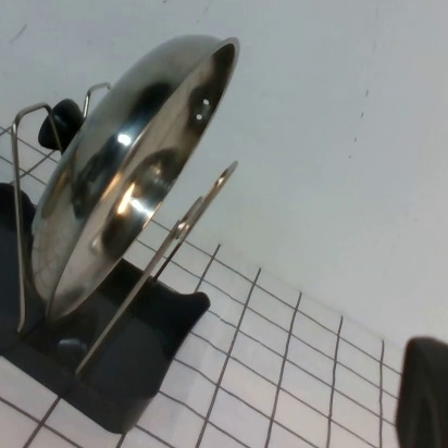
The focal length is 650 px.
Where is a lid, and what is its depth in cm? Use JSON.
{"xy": [127, 156], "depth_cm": 34.1}
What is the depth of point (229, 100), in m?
0.624
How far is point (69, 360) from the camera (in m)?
0.463
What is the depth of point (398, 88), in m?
0.578
